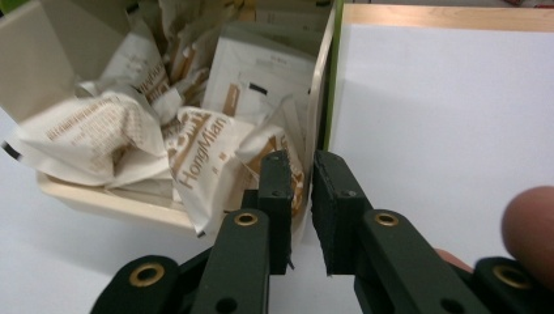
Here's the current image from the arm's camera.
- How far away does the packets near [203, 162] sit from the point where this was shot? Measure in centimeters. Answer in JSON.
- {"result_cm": 10.0}
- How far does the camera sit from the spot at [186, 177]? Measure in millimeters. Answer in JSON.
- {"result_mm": 95}
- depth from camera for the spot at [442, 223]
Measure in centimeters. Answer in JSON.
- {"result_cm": 16.8}
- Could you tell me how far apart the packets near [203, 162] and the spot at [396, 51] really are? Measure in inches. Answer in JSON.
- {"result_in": 9.8}
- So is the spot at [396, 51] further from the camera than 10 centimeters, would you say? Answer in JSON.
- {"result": true}
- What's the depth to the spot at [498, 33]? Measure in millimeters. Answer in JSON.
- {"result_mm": 279}
